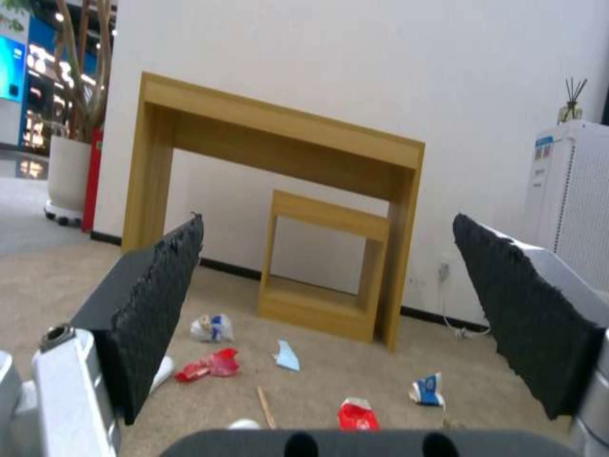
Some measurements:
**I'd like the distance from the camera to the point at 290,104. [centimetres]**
198.2cm

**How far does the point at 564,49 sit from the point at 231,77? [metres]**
2.200m

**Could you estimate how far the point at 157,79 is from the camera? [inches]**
54.2in

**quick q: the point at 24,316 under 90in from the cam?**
yes

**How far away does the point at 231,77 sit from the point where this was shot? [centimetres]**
196.7cm

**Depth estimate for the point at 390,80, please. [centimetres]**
198.0cm

